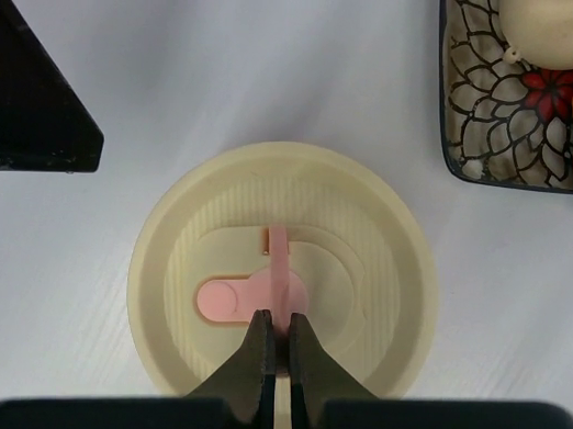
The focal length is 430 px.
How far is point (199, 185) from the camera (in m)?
0.16
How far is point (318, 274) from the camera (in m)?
0.15
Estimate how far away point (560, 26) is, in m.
0.17
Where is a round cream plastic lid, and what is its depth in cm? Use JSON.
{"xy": [361, 258], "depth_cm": 15.7}
